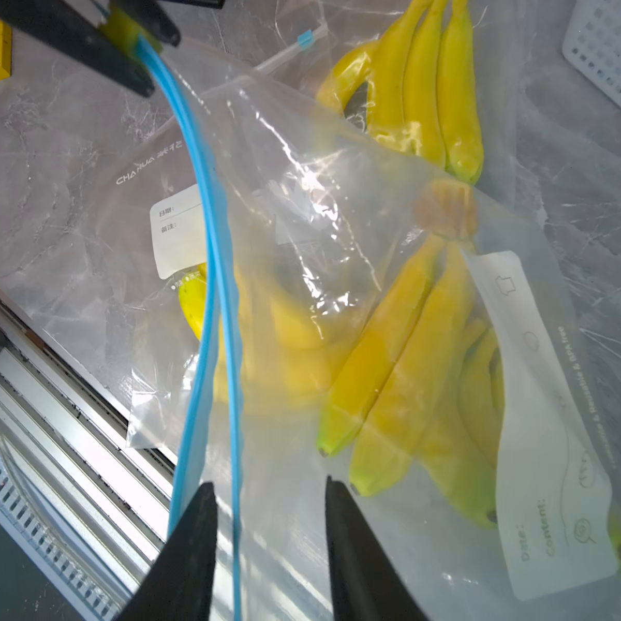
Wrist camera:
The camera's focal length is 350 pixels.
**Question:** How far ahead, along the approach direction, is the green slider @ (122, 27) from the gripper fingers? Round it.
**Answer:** 0.04 m

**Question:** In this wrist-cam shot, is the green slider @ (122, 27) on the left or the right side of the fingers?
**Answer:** Left

